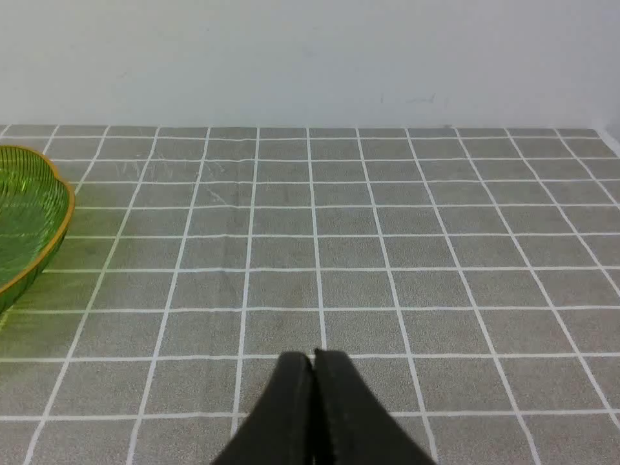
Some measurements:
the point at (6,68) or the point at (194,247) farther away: the point at (6,68)
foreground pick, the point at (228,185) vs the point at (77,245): the point at (77,245)
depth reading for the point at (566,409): 318 mm
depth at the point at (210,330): 355 mm
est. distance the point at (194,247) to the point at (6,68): 291 mm
